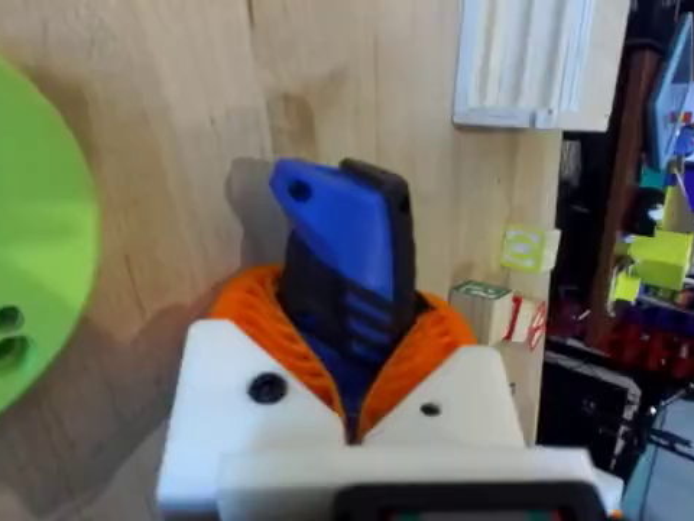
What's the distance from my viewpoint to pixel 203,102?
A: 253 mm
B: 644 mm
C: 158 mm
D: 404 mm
C
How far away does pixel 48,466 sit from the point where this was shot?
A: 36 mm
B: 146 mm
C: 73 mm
B
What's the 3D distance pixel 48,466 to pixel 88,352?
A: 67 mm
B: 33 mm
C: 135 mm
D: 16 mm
B
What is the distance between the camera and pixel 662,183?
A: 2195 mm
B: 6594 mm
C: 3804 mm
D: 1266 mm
D
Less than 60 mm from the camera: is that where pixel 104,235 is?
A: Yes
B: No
B
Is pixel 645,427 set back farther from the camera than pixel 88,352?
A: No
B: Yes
B
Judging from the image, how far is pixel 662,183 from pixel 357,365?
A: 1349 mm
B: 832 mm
A
